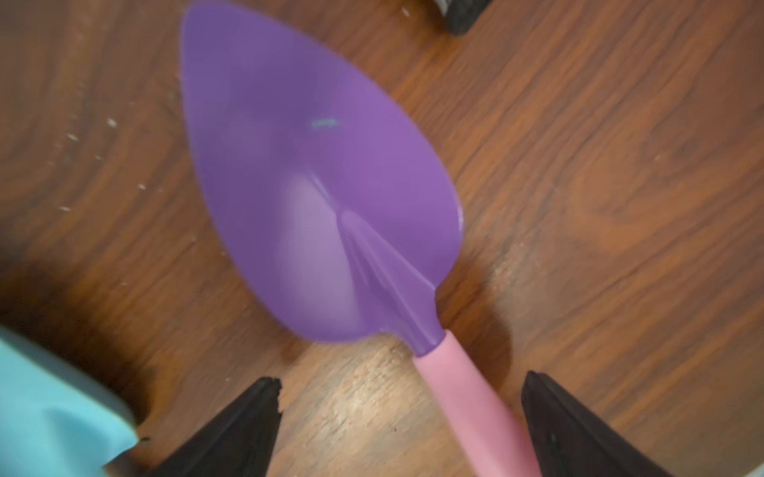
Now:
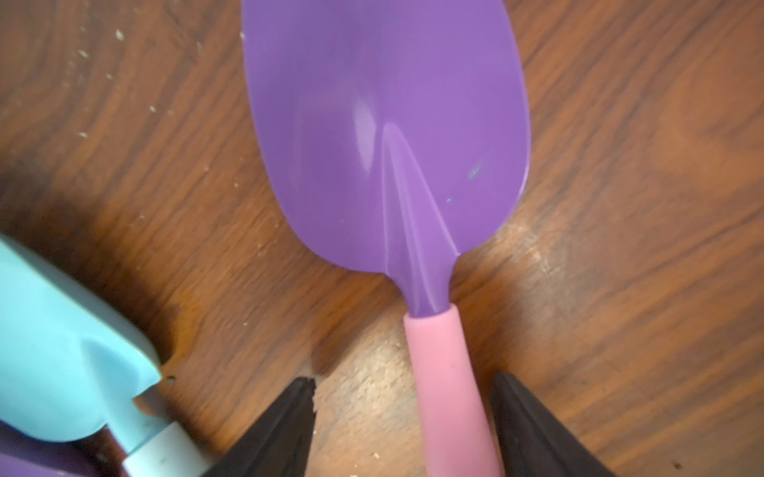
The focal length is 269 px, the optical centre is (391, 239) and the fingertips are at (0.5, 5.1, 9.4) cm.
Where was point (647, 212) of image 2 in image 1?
[565, 268]
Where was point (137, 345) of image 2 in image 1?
[114, 410]
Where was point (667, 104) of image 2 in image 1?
[572, 190]
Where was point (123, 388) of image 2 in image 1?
[93, 456]
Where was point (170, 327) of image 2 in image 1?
[147, 388]
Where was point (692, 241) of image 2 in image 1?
[598, 289]
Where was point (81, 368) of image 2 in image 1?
[45, 440]
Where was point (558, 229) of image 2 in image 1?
[501, 283]
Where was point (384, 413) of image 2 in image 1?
[361, 451]
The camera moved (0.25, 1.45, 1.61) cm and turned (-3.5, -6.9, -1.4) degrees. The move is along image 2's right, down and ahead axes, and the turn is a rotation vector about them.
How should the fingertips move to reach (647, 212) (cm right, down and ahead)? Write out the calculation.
Match in image 1: (565, 268)
Lens distortion: small
Corrected for the turn = (565, 268) rotated by (3.5, 6.9, 1.4) degrees = (613, 258)
Parallax in y = 258 - 212 = 46 px
Pixels from centre = 258 - 239 = 19 px
Depth = (focal length * move down - pixels from centre * move ahead) / parallax = (269 * 1.45 - 19 * 1.61) / 46 = (390.05 - 30.59) / 46 = 359.46 / 46 = 7.8 cm
Right of the camera = (x - centre x) * depth / focal length = (647 - 391) * 7.8 / 269 = 7.4 cm
Down from the camera = (y - centre y) * depth / focal length = (212 - 239) * 7.8 / 269 = -0.8 cm
Offset = (right, down, depth) - fingertips = (7.4, -0.8, 7.8) - (0.5, 5.1, 9.4) = (6.9, -5.9, -1.6) cm
Between the fingers? no
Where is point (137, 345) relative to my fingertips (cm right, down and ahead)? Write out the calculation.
Match in image 1: (114, 410)
Lens distortion: small
Corrected for the turn = (114, 410) rotated by (3.5, 6.9, 1.4) degrees = (178, 366)
Parallax in x = 178 - 137 = 41 px
Pixels from centre = 178 - 391 = -213 px
Depth = (focal length * move right - pixels from centre * move ahead) / parallax = (269 * 0.25 - (-213) * 1.61) / 41 = (67.25 - (-342.93)) / 41 = 410.18 / 41 = 10.0 cm
Right of the camera: about -9.5 cm
Down from the camera: about 3.7 cm
Offset = (right, down, depth) - fingertips = (-9.5, 3.7, 10.0) - (0.5, 5.1, 9.4) = (-10.0, -1.4, 0.6) cm
Between the fingers? no
